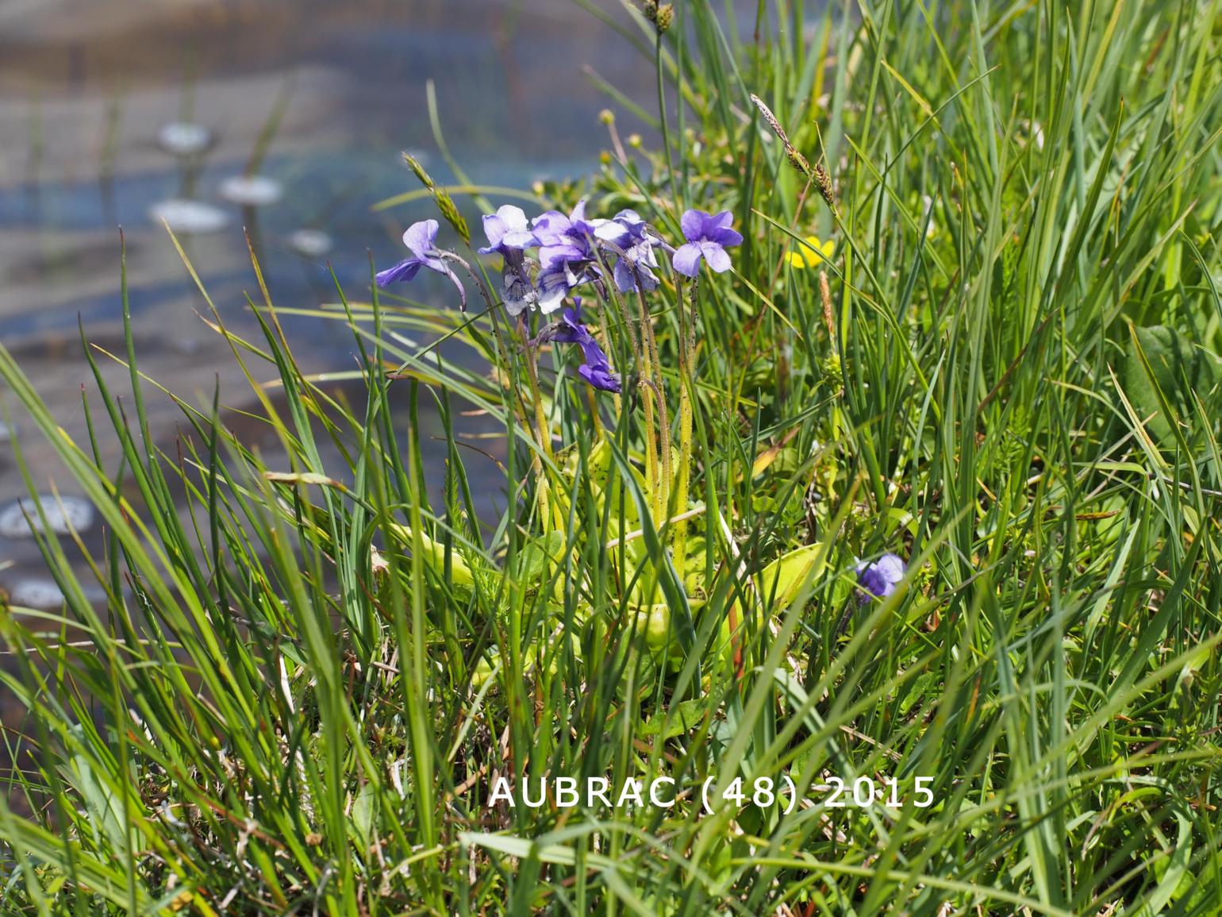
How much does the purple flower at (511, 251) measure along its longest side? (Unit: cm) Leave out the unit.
3
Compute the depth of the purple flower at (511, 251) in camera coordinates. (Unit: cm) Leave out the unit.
48
